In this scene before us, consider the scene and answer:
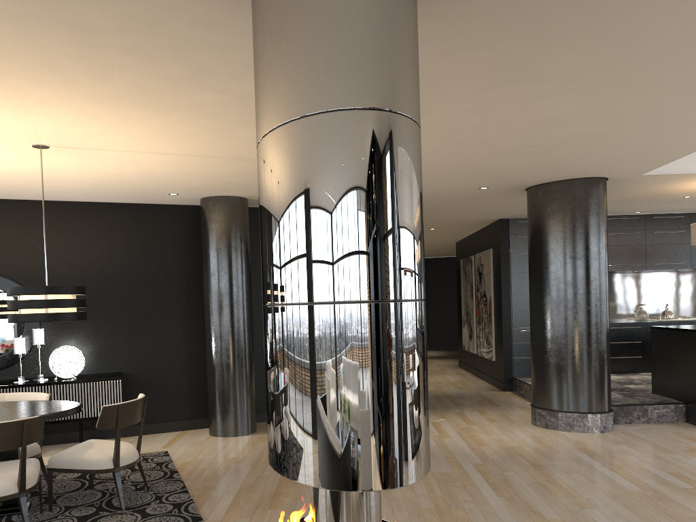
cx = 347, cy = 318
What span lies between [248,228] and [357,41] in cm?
531

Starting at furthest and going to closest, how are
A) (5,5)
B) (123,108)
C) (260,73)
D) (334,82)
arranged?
1. (123,108)
2. (5,5)
3. (260,73)
4. (334,82)

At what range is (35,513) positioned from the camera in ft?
14.4

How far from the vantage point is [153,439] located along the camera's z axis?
6.85 meters

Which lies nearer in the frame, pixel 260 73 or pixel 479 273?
pixel 260 73

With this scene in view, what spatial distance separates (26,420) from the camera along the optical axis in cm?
389

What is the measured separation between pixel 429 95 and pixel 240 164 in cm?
217

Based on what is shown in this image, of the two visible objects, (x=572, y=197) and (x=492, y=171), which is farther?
(x=572, y=197)

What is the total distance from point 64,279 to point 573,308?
5.65 metres

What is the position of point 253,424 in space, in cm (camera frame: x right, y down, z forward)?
(-111, 124, 700)

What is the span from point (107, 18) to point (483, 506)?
3.72 m

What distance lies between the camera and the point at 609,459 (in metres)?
5.41

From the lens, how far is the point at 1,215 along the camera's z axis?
6512 millimetres

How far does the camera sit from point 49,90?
11.1 feet

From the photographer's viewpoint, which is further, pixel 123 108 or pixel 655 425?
pixel 655 425

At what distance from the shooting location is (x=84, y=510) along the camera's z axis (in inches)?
174

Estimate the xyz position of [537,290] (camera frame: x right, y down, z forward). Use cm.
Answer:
(215, -32, 678)

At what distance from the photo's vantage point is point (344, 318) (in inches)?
73.3

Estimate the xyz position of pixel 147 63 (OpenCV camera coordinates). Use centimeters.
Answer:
(-102, -130, 306)

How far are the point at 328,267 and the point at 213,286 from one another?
5.14 m

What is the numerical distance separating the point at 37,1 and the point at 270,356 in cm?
174

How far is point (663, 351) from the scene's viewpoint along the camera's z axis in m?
7.27

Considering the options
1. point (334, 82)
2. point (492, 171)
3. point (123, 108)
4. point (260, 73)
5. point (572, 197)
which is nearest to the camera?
point (334, 82)
